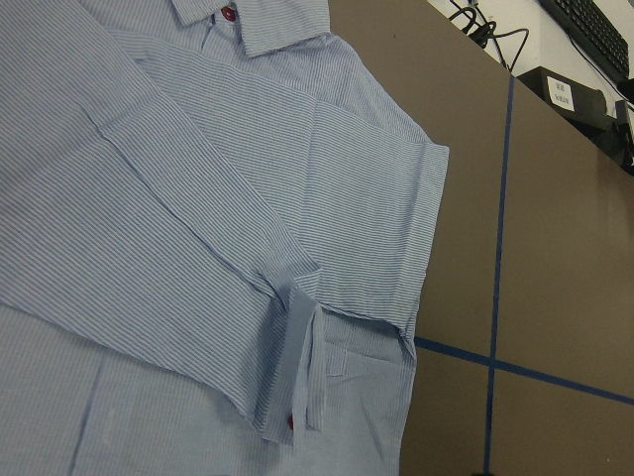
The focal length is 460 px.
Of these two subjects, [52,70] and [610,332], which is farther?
[610,332]

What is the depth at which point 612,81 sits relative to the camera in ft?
3.654

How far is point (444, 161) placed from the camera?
51.5 cm

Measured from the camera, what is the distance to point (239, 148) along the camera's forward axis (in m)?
0.378

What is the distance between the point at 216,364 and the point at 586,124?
831 mm

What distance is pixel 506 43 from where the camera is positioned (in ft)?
2.776

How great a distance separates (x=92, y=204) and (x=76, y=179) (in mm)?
18

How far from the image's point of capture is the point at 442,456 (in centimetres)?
46.1

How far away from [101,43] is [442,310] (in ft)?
1.298

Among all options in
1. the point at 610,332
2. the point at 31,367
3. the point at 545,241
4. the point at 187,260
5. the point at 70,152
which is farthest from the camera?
the point at 610,332

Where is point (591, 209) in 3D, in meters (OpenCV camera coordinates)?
(0.437, -0.049, 0.732)

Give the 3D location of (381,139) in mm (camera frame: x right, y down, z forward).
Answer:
(66, -104, 475)

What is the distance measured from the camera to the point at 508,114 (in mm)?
630

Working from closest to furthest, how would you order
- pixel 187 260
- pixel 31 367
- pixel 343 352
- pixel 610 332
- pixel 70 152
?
pixel 31 367 → pixel 70 152 → pixel 187 260 → pixel 343 352 → pixel 610 332

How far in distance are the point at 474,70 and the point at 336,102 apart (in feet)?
0.822

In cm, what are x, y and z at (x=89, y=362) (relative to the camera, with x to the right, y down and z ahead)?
(-14.5, 7.7, 29.2)

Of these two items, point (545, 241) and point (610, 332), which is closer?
point (545, 241)

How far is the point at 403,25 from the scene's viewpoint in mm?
527

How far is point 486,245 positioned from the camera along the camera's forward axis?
1.826ft

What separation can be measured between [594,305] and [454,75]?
409 millimetres

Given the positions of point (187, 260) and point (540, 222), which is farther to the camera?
point (540, 222)

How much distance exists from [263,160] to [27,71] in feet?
0.570

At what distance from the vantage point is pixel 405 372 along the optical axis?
17.59 inches
